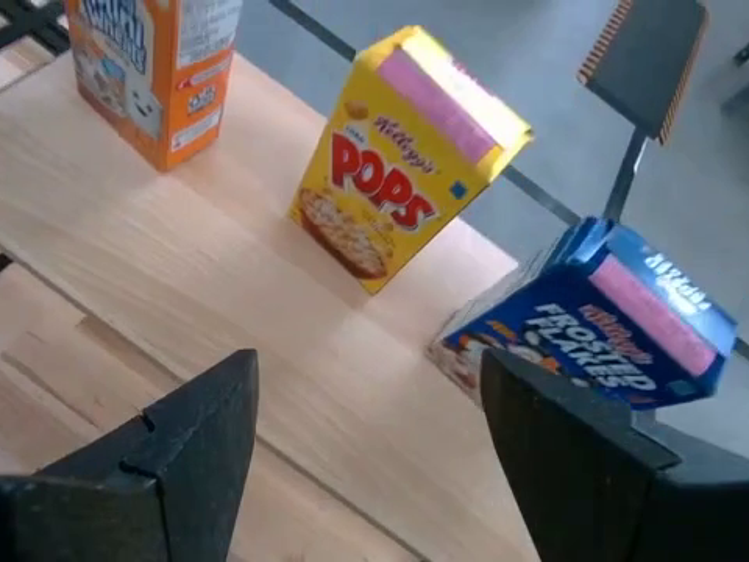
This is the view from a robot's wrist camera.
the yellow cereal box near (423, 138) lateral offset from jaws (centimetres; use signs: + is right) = 2.8
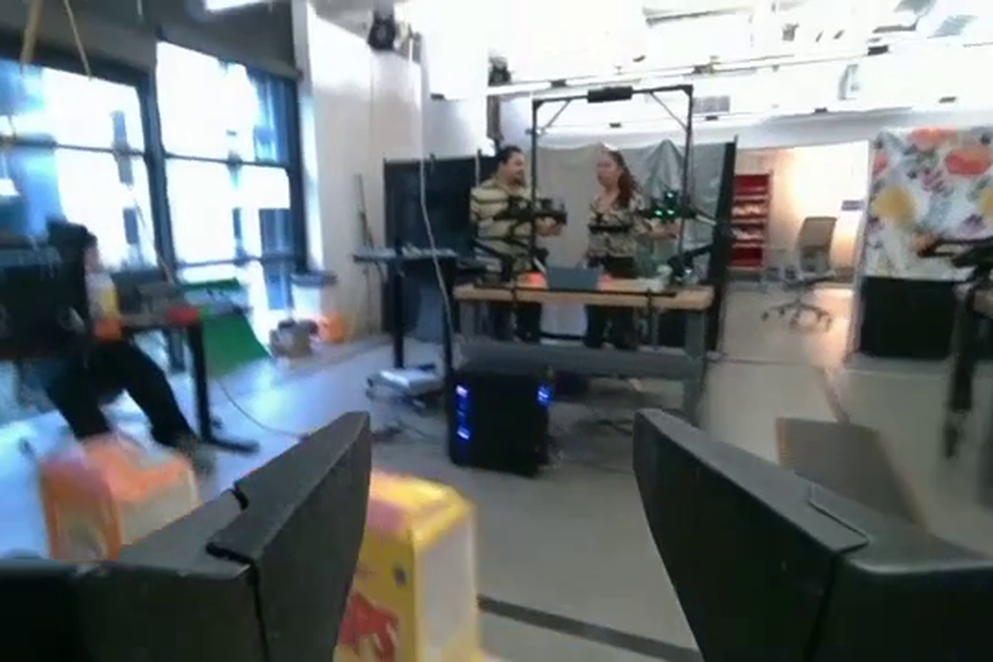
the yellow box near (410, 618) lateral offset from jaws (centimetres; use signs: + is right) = -2.6
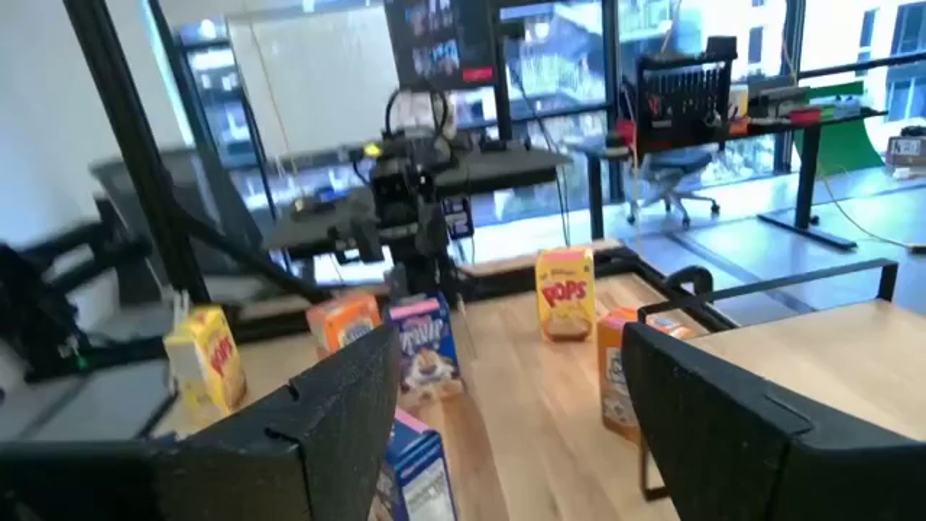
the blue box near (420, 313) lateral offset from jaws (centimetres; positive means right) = -6.9
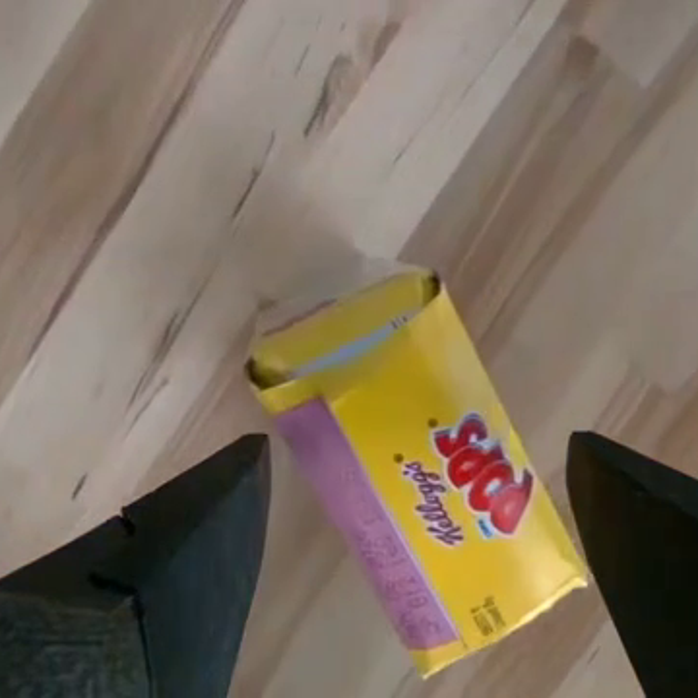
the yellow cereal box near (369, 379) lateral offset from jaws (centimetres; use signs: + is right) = -1.0
